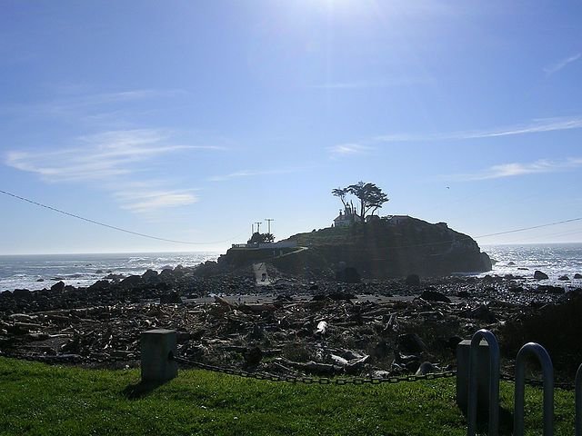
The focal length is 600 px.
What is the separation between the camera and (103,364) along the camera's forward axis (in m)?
13.1

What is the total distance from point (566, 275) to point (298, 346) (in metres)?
68.1

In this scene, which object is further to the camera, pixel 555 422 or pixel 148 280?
pixel 148 280

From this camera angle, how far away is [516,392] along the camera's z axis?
4320 mm

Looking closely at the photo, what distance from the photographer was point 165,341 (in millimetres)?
9352

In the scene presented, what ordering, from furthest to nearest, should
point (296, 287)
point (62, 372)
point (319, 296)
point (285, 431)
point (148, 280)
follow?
point (148, 280), point (296, 287), point (319, 296), point (62, 372), point (285, 431)

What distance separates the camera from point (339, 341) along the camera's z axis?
17297 mm

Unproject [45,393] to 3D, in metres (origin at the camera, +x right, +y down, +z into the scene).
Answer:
(-3.60, 2.59, 8.86)

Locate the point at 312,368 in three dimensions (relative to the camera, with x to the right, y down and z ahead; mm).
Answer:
(436, 3069, 12281)

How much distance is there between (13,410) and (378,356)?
8.95m

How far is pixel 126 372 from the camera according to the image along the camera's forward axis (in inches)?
415

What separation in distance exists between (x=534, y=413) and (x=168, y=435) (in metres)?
4.46

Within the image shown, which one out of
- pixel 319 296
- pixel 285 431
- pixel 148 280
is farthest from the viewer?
pixel 148 280

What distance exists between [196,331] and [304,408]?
39.7ft

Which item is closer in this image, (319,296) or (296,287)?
(319,296)

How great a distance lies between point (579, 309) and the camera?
42.6 feet

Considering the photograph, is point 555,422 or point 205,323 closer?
point 555,422

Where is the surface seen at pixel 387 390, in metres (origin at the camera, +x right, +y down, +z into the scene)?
(1.38, 2.45, 8.57)

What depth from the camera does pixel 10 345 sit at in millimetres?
16641

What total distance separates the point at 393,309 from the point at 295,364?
47.1 feet

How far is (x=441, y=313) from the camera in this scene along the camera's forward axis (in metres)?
23.4

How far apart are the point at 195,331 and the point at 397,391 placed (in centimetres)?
1157

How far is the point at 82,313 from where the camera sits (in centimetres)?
2642
